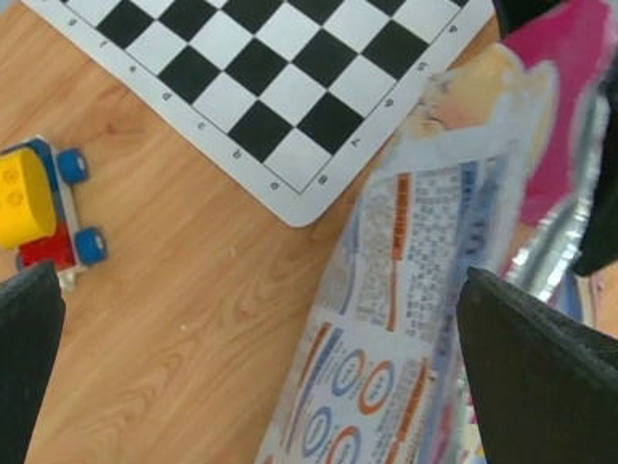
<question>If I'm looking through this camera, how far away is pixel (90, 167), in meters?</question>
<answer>0.527 meters.</answer>
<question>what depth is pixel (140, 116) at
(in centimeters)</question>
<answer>53.1 centimeters.</answer>
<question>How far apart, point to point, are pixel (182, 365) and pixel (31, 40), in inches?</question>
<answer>11.6 inches.</answer>
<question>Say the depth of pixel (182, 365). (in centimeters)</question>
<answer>49.1 centimeters.</answer>
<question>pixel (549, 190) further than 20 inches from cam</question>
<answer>No.</answer>
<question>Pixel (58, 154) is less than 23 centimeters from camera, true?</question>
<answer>No.</answer>
